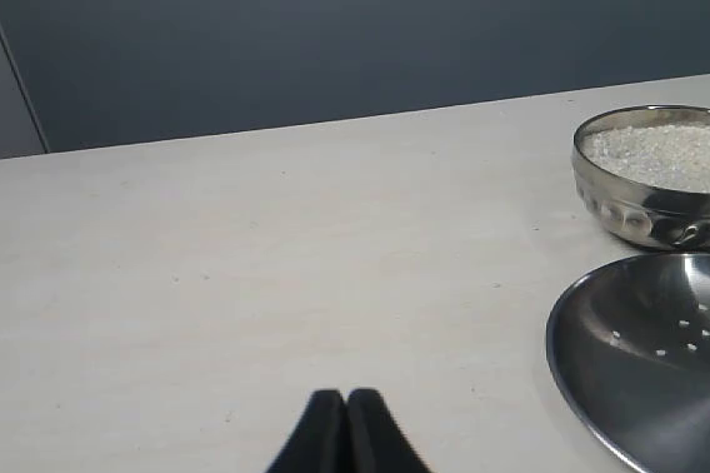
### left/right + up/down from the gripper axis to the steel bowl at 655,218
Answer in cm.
right 19.7; down 3.3

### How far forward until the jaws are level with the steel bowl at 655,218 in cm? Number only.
27.5

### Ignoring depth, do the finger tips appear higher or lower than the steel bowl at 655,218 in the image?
lower

